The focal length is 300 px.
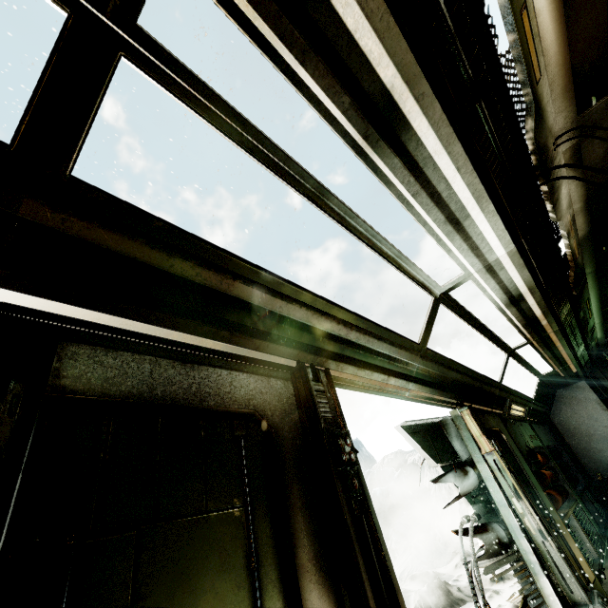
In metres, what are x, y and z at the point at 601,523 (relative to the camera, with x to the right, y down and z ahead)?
(7.83, 5.78, 8.00)

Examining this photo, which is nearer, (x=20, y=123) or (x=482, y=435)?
(x=20, y=123)

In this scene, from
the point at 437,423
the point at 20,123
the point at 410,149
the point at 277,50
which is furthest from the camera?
the point at 437,423

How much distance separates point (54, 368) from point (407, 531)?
1829cm

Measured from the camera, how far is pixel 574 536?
5.79 m

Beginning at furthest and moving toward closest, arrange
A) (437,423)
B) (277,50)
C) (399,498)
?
1. (399,498)
2. (437,423)
3. (277,50)

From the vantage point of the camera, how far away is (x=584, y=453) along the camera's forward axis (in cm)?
985

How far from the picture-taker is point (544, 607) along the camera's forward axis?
3.86m

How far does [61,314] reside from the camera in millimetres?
1343

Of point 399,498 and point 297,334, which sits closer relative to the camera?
point 297,334

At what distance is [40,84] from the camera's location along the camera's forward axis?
46.6 inches

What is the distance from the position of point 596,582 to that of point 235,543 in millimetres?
6130

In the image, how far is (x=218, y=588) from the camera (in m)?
1.24

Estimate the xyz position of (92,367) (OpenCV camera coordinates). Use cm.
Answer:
(-93, 28, 134)

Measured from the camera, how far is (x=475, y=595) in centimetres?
354

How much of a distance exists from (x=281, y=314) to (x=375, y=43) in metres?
1.61

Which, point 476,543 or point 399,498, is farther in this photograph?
point 399,498

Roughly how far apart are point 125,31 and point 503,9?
2311 mm

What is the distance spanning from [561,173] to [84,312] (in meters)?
4.60

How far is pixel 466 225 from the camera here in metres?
2.80

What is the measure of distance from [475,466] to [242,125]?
5505 millimetres

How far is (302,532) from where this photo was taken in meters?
1.62

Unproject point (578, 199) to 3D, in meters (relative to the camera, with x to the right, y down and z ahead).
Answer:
(3.48, -1.33, 3.86)
